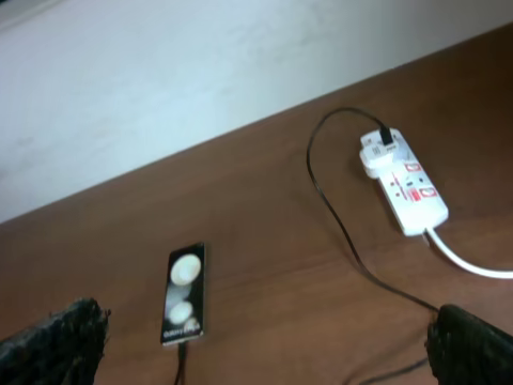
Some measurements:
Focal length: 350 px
**the white power strip socket at x=393, y=166, width**
roughly 7.0 centimetres

**So how far away from us is the phone at x=184, y=294 in this picture?**
I'd estimate 54.8 centimetres.

**Give the 3D distance separating the phone at x=184, y=294 and the white power strip socket at x=393, y=166.**
Somewhere around 38.2 centimetres.

